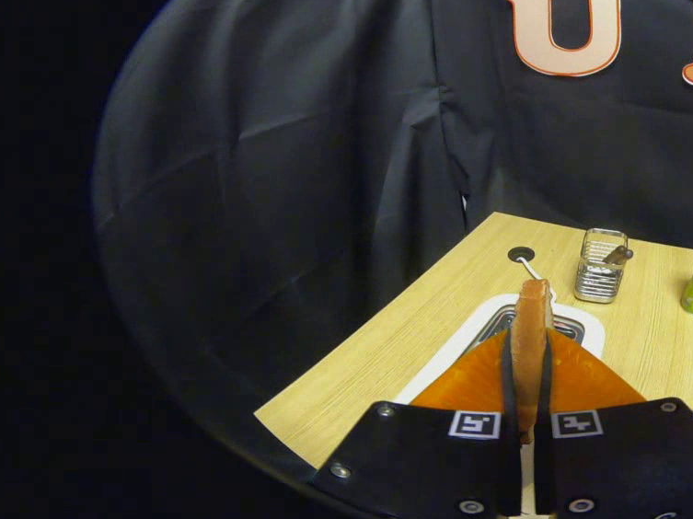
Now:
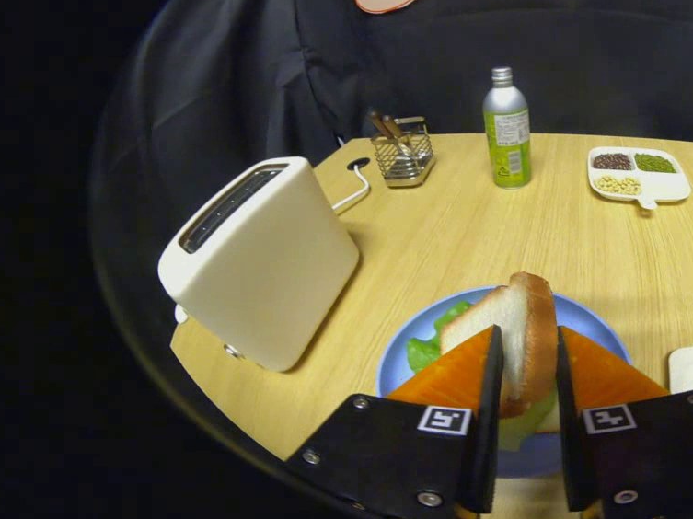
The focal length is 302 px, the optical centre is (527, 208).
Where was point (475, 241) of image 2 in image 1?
[686, 371]
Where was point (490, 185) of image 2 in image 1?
[680, 310]
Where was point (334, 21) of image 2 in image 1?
[474, 61]
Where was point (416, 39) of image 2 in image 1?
[586, 117]
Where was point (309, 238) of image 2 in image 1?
hidden
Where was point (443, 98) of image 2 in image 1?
[597, 185]
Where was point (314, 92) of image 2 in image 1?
[446, 141]
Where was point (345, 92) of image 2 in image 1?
[479, 148]
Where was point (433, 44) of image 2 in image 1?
[605, 129]
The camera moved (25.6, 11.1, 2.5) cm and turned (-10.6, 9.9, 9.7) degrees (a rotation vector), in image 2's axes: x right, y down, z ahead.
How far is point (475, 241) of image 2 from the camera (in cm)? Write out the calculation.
Match in image 1: (686, 371)
Lens distortion: too large to triangulate
Depth by eye ≈ 36.2 cm
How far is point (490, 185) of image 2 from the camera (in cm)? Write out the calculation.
Match in image 1: (680, 310)
Lens distortion: too large to triangulate
Depth by eye ≈ 47.1 cm
